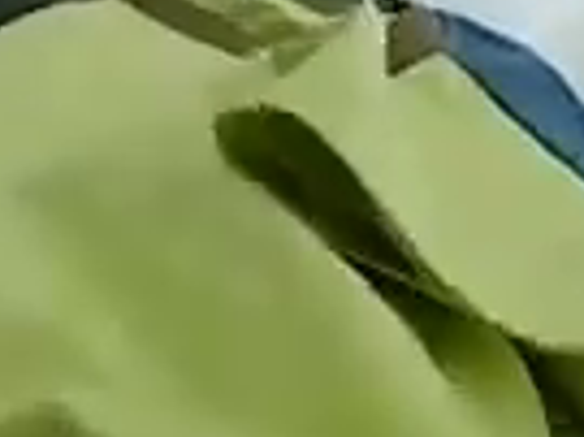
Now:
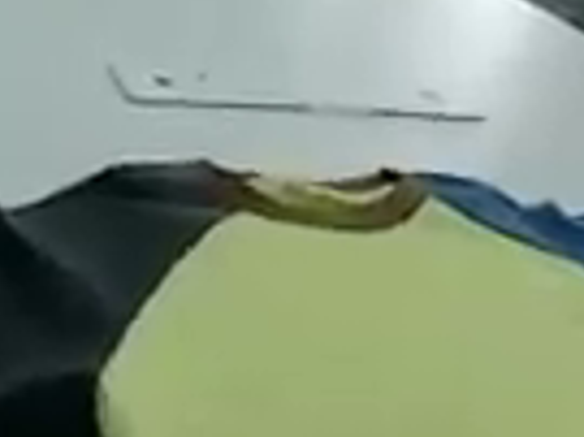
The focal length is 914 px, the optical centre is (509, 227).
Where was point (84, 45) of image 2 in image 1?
out of view
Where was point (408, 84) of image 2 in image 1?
out of view
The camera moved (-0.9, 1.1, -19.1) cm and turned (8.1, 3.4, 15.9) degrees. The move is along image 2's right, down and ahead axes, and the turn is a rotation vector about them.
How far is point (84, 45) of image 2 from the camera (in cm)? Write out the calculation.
In image 1: out of view, so can't triangulate
Estimated depth ~ 56.7 cm
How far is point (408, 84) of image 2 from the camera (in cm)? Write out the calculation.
In image 1: out of view, so can't triangulate
Estimated depth ~ 72.7 cm
